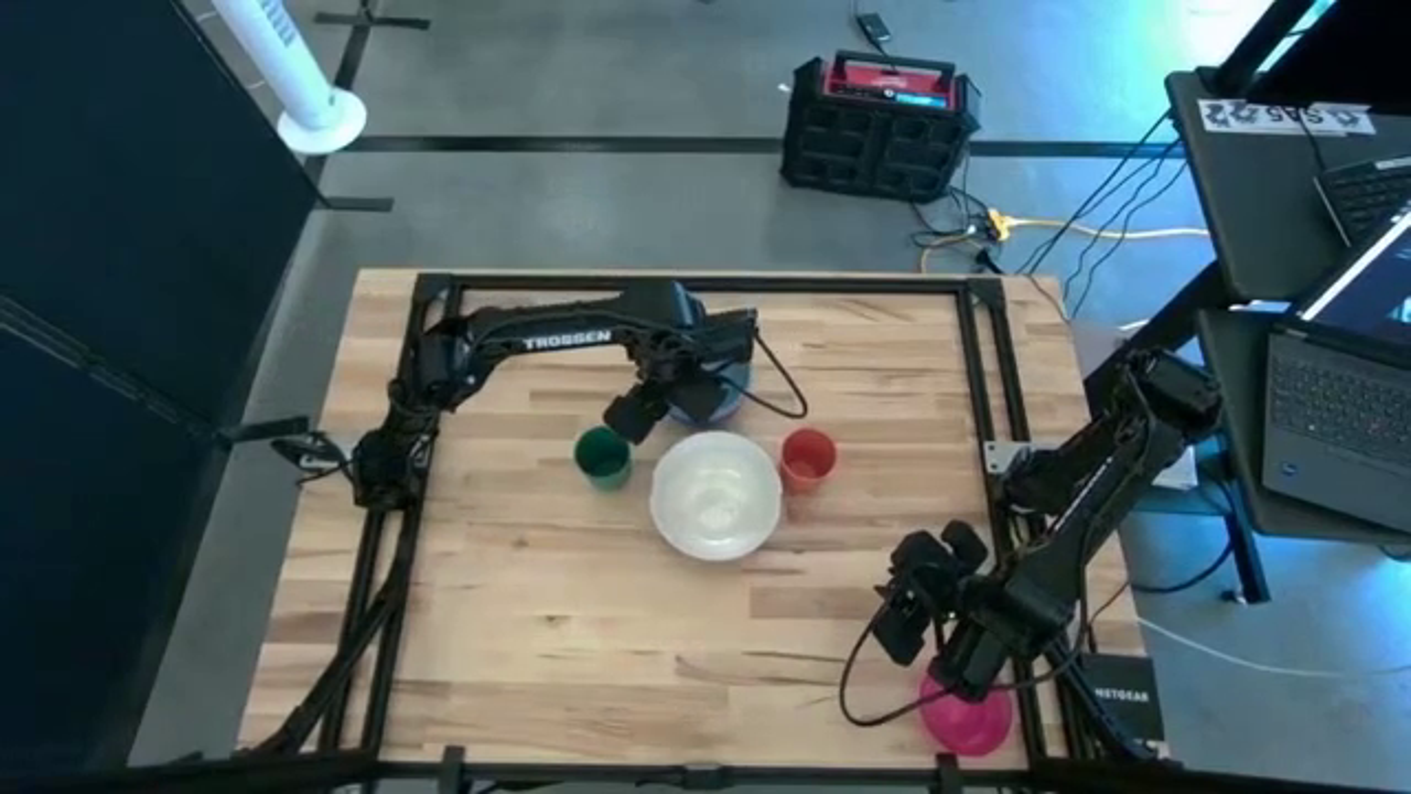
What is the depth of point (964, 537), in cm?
85.1
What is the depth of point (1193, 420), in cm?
68.2
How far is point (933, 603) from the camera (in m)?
0.800
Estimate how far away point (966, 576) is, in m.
0.781
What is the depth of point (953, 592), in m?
0.775
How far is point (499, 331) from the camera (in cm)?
71.0
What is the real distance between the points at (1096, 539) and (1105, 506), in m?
0.032
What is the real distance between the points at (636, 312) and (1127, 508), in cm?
51.4
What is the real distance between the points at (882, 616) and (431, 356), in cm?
57.8
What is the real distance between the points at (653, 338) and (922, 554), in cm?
38.8
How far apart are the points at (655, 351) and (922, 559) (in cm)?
38.0
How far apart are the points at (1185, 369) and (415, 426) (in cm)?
82.6
